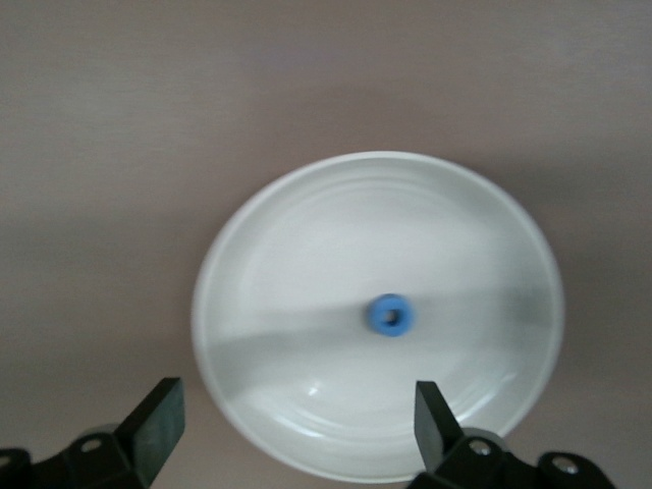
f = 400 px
**Question:** Please compute the straight-line distance between the beige plate located at (306, 255) and the spot at pixel (297, 362).
**Answer:** around 68 mm

**Question:** Please report the distance between the lens and the spot at pixel (519, 261).
**Answer:** around 213 mm

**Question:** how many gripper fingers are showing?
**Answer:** there are two gripper fingers showing.

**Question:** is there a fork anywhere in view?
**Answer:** no, there's no fork in view.

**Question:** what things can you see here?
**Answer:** a white plate, a small blue ring, black gripper fingers

